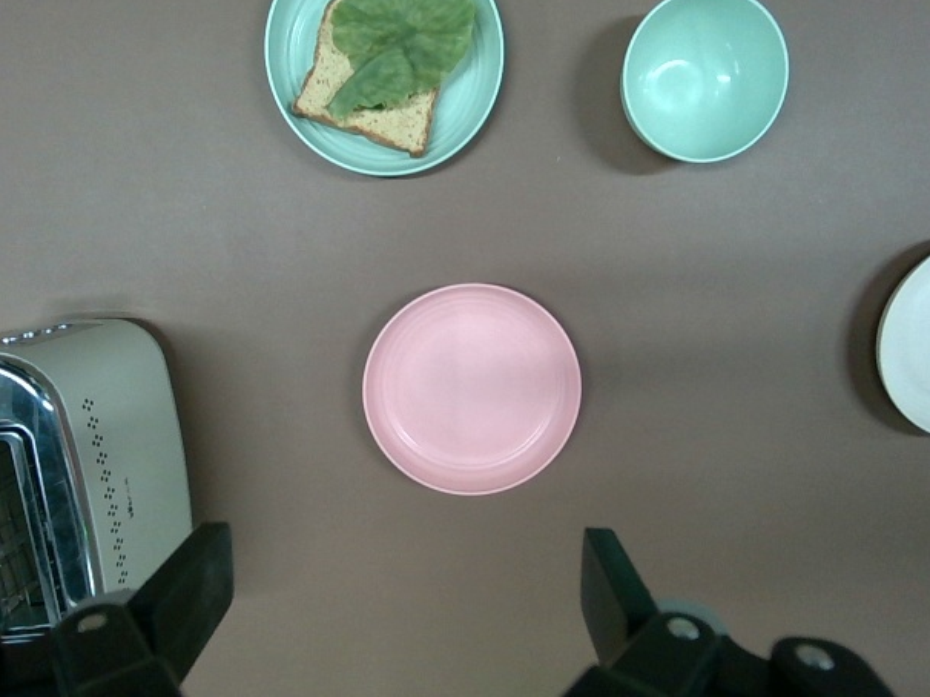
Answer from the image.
Q1. Is the toaster closer to the image's left edge than to its right edge?
a: yes
b: no
A1. a

Q2. In the camera's view, which way, left or right, should the toaster be pushed to move it away from the gripper?
a: left
b: right
A2. a

